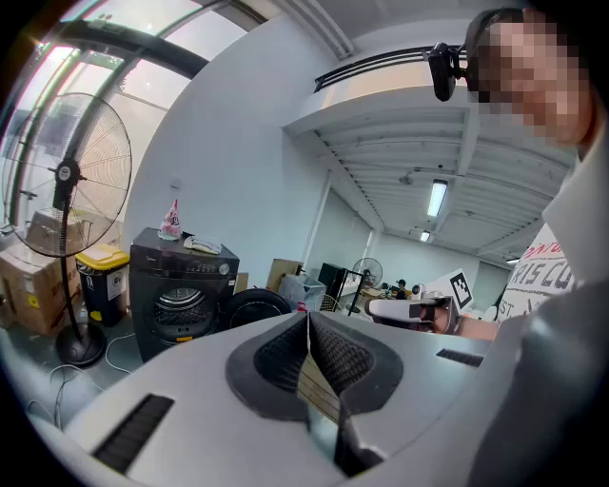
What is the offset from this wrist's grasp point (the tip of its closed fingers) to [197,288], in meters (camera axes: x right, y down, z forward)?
(-0.593, 0.204, 0.541)

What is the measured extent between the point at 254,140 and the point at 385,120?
149.9 cm

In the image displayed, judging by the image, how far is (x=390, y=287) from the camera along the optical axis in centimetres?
491.6

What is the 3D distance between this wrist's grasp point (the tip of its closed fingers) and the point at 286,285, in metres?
1.971

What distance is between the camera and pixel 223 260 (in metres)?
0.745

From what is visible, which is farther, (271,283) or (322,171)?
(322,171)

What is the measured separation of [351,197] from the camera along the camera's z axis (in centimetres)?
324.3

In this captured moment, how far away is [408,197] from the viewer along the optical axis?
8.535ft

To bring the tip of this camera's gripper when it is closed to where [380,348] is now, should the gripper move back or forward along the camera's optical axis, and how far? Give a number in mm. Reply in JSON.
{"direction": "back", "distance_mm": 53}

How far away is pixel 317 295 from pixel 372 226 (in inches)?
161.59

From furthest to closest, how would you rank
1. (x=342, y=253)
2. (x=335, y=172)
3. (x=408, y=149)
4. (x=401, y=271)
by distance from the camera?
(x=401, y=271) → (x=342, y=253) → (x=335, y=172) → (x=408, y=149)

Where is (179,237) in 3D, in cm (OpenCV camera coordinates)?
(-79.5, -2.6, 73.5)

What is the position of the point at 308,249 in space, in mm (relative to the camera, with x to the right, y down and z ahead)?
(55, 140, 2425)

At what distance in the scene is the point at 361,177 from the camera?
2666mm

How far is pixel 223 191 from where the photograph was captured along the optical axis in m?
1.285

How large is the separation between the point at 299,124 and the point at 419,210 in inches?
127.97

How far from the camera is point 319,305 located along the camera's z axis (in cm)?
202.1

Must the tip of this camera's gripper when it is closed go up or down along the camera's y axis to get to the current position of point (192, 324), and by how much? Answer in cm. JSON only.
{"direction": "down", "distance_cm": 48.2}

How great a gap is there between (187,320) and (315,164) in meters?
2.450

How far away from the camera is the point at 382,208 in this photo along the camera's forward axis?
3808 millimetres

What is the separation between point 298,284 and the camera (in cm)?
184.3

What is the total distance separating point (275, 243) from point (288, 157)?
117.2 cm

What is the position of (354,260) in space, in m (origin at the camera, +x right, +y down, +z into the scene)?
(1.575, 0.605, 4.474)

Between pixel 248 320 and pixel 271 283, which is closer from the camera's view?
pixel 248 320

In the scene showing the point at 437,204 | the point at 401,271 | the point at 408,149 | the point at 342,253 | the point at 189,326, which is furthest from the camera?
the point at 401,271

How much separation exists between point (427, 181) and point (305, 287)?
2549 millimetres

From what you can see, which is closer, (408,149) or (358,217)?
(408,149)
